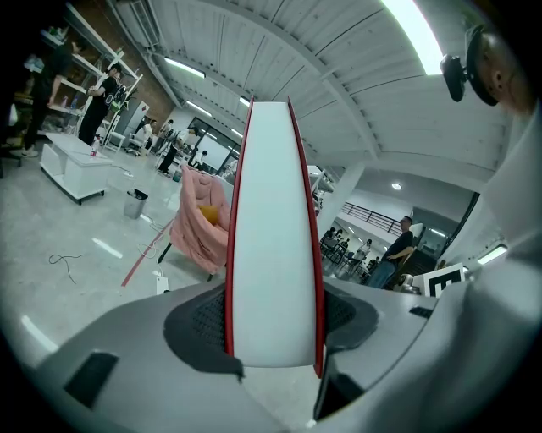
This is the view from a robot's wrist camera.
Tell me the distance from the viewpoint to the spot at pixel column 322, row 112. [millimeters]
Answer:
The camera is 1849 millimeters from the spot at pixel column 322, row 112.
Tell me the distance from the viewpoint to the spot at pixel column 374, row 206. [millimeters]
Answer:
The camera is 4591 millimeters from the spot at pixel column 374, row 206.
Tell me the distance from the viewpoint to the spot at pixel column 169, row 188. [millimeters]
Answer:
The camera is 2280 millimeters from the spot at pixel column 169, row 188.
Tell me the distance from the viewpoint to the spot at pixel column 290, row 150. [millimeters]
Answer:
The camera is 120 millimeters from the spot at pixel column 290, row 150.
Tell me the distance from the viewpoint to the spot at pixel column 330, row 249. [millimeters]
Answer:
The camera is 4238 millimeters from the spot at pixel column 330, row 249.
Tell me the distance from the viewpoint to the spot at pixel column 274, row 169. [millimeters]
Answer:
The camera is 113 millimeters from the spot at pixel column 274, row 169.
